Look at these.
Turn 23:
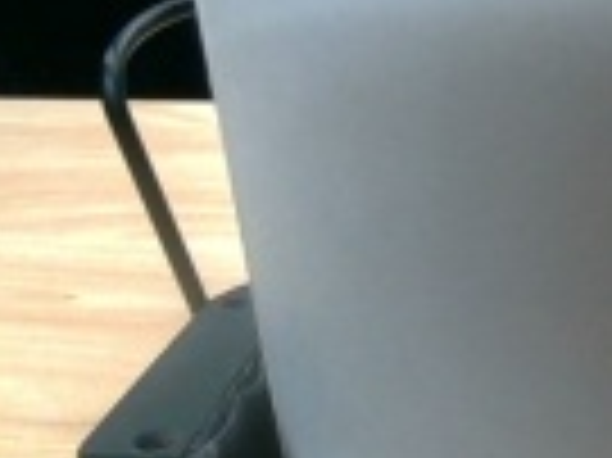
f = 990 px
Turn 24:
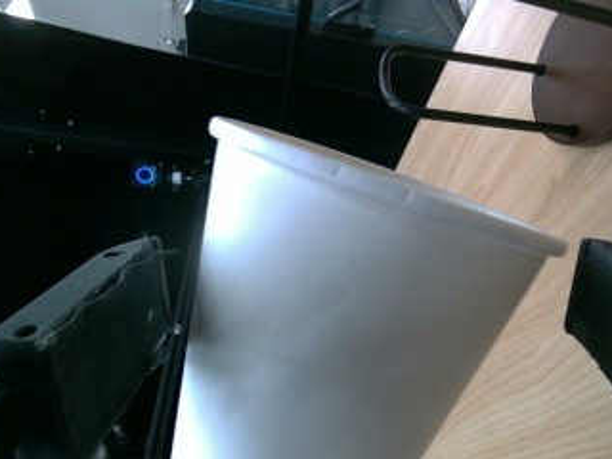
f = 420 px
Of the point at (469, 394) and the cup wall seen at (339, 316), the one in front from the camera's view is the cup wall seen at (339, 316).
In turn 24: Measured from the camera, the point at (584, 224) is 0.245 meters away.
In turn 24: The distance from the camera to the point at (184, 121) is 1.419 meters.
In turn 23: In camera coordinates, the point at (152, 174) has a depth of 0.309 meters.
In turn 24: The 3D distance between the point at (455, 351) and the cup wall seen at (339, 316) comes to 0.022 meters.
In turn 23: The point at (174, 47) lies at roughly 1.625 meters from the camera.
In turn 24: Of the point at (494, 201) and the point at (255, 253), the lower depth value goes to the point at (255, 253).
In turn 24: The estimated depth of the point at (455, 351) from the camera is 0.069 meters.
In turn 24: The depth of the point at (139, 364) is 0.090 meters.
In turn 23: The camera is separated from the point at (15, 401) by 0.393 meters.
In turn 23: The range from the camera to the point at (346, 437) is 0.063 meters.
